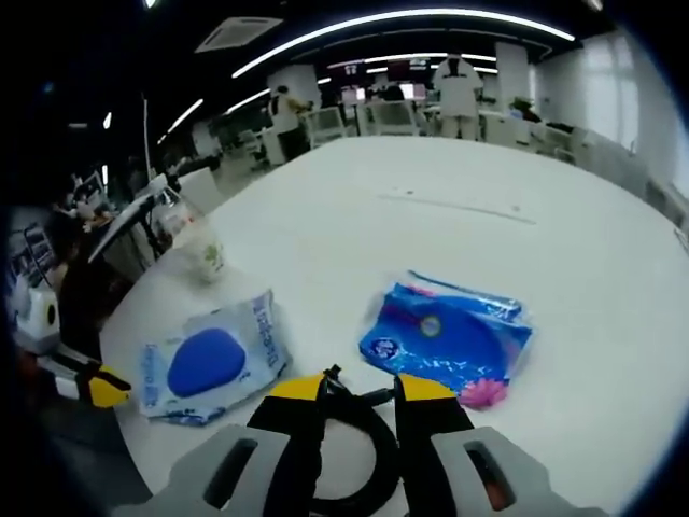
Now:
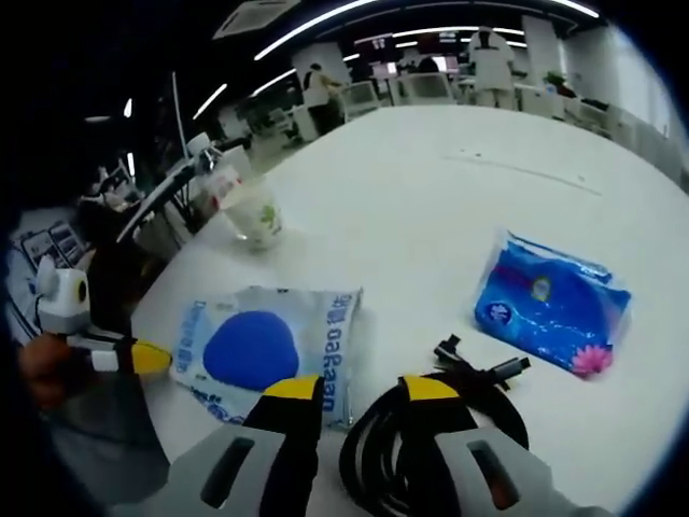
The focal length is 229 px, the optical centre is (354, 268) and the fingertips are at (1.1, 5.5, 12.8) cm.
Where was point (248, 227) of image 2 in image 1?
[195, 264]
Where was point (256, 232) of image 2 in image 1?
[202, 268]
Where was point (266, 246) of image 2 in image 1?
[211, 280]
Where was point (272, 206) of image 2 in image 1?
[215, 245]
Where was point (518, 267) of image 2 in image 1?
[405, 307]
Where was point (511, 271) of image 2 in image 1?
[400, 311]
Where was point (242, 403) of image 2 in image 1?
[207, 409]
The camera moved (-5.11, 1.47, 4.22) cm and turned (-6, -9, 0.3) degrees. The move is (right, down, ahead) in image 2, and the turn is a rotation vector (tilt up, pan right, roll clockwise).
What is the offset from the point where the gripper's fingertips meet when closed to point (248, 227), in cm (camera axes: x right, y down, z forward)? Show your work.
Match in image 1: (195, 264)
Lens distortion: too large to triangulate
Depth by eye: about 25.3 cm
Right of the camera: about -12.9 cm
Down from the camera: about -5.0 cm
Offset = (right, down, depth) - fingertips = (-12.9, -5.0, 25.3) - (1.1, 5.5, 12.8) = (-14.0, -10.5, 12.5) cm
Between the fingers? no
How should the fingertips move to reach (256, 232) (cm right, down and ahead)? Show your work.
Match in image 1: (202, 268)
Lens distortion: too large to triangulate
Depth by eye: about 26.1 cm
Right of the camera: about -12.1 cm
Down from the camera: about -4.5 cm
Offset = (right, down, depth) - fingertips = (-12.1, -4.5, 26.1) - (1.1, 5.5, 12.8) = (-13.2, -10.0, 13.3) cm
Between the fingers? no
